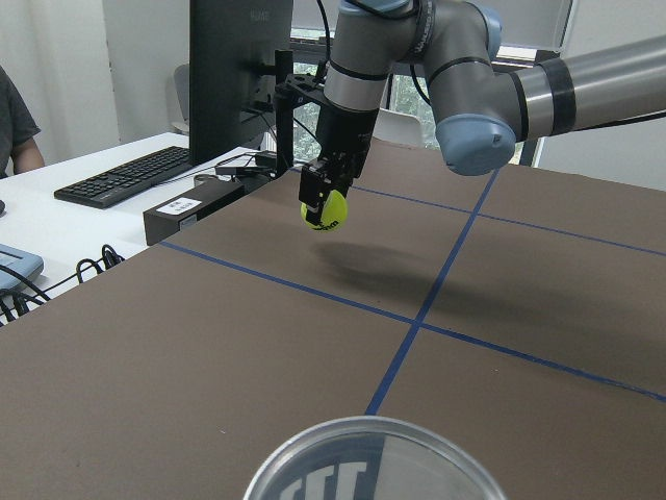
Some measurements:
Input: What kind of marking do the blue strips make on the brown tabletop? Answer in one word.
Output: Lines
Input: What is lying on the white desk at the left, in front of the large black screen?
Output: A black keyboard
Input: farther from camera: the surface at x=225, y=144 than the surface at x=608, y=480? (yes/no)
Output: Yes
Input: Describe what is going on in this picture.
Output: A robot arm holds a yellow-green ball above a brown table marked with blue lines, beside a white desk with computer equipment and a partly visible person.
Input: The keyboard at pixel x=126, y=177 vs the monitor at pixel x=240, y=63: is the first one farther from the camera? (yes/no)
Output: Yes
